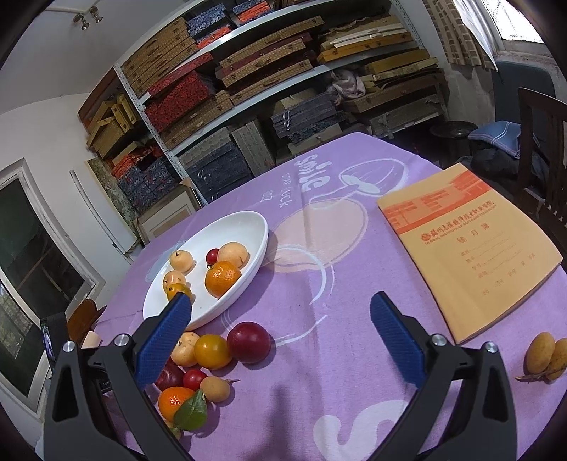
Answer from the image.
measured depth of the surface at 465,248: 15.0 centimeters.
farther-by the surface at 290,62 vs the surface at 330,362: 85.6 centimeters.
camera range gap the surface at 158,225 over the surface at 441,292: 131.9 centimeters.
